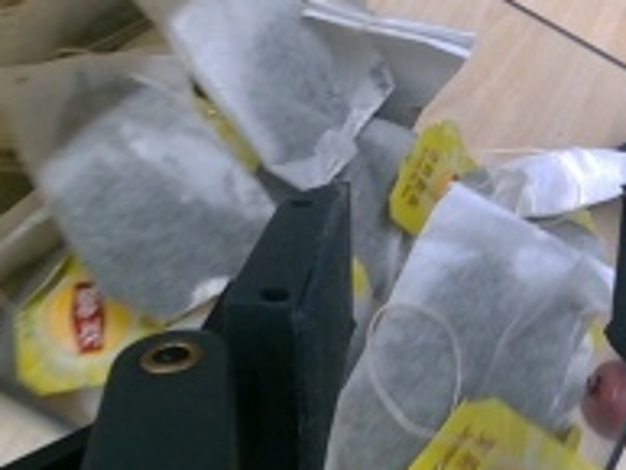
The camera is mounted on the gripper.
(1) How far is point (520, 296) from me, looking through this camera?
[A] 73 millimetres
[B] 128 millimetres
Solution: B
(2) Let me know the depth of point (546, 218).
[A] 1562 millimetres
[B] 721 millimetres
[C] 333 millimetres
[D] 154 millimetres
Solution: D
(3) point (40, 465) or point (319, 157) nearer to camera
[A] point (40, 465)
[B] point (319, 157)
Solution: A
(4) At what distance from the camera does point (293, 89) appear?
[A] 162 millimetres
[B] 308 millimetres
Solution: A
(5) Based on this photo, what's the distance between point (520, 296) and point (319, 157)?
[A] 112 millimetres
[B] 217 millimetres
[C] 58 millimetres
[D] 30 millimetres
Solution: C
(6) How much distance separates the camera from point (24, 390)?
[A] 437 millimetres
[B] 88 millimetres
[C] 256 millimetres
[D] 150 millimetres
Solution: D
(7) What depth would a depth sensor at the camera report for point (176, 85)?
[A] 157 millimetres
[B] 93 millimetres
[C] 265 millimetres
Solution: A
